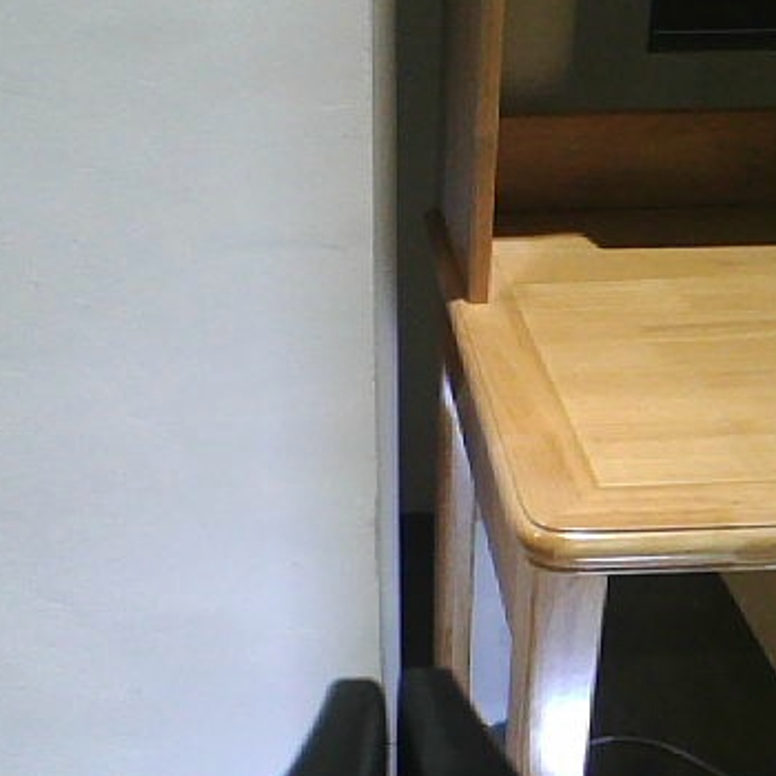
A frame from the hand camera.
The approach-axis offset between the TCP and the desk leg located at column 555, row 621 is 38.9 centimeters.
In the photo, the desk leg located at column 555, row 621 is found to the right of the gripper.
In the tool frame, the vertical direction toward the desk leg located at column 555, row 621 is down.
